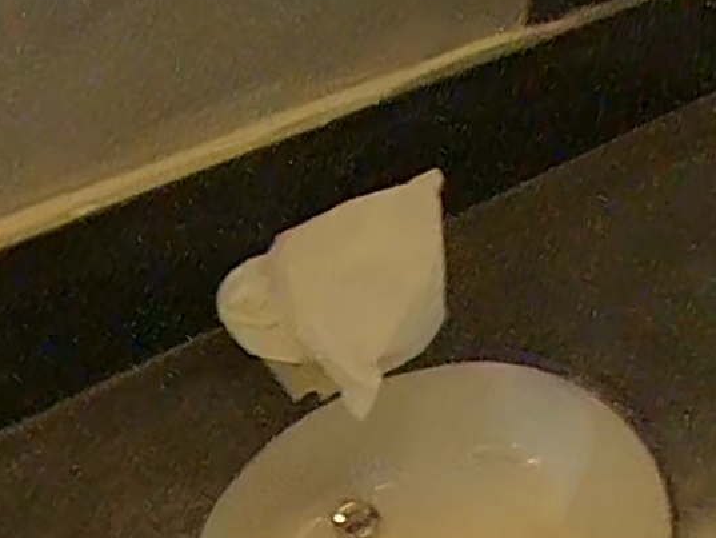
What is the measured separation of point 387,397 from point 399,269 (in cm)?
25.5

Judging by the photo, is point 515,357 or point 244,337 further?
point 515,357

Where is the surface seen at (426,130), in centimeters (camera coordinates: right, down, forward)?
(5.8, -11.8, 70.2)

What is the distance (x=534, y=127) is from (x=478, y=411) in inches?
13.05

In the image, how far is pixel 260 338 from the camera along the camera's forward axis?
29.14 inches

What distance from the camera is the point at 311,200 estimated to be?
741 mm

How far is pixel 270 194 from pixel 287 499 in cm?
34.9

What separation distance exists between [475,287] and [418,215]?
199 mm

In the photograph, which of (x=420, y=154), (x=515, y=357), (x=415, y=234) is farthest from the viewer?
(x=515, y=357)

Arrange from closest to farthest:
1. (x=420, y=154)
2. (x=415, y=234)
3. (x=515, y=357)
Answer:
1. (x=415, y=234)
2. (x=420, y=154)
3. (x=515, y=357)

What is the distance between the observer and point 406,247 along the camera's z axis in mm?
652

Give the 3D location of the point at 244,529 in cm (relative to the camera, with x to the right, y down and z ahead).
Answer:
(-12.2, 28.0, 87.3)

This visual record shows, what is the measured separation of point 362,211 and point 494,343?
0.24 meters

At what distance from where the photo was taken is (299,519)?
2.917ft

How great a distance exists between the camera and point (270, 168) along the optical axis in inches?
27.74

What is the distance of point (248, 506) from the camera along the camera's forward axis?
0.87 metres

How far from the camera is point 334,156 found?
2.288ft

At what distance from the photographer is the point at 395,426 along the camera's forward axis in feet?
2.94

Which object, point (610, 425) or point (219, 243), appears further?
point (610, 425)

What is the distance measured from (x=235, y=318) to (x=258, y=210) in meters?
0.10

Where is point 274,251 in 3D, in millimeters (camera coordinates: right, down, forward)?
(-76, -16, 746)

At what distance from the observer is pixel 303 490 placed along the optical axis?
87.2cm

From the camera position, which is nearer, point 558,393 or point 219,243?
point 219,243
